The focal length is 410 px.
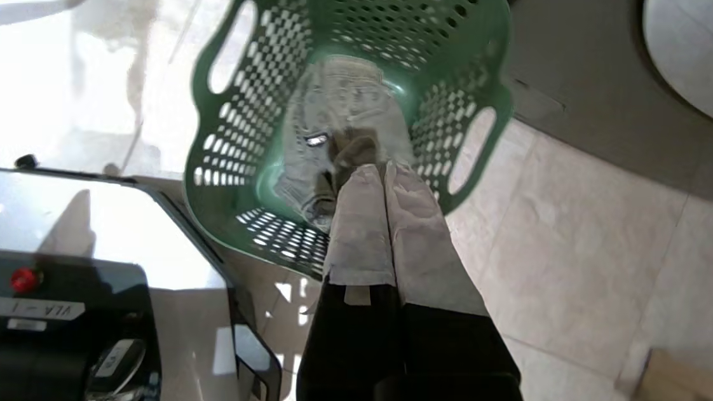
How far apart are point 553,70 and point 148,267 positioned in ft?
1.927

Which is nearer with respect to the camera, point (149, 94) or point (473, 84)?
point (473, 84)

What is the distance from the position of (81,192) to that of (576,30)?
0.603m

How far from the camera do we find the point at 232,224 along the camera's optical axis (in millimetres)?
500

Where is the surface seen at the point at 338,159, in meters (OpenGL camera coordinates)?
(-0.029, 0.066, -0.658)

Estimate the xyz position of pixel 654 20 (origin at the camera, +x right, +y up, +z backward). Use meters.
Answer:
(0.293, 0.178, -0.402)

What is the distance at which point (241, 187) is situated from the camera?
0.636 m

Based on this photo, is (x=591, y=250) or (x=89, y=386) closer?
(x=89, y=386)

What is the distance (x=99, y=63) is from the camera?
715 mm

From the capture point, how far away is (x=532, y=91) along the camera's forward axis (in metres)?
0.651

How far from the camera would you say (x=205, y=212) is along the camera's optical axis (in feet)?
1.476

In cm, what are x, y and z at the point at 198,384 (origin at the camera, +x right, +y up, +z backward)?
(-18.7, -21.8, -48.6)

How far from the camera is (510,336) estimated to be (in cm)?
79.8

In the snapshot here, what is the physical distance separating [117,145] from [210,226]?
0.408m

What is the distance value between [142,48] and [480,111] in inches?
23.98

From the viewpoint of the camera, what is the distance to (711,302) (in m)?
0.841

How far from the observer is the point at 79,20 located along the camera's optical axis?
71.3 centimetres

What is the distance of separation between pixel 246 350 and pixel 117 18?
2.051 ft

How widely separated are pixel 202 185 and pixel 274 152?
273 mm

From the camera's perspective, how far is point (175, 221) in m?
0.481

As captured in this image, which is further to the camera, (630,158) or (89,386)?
(630,158)
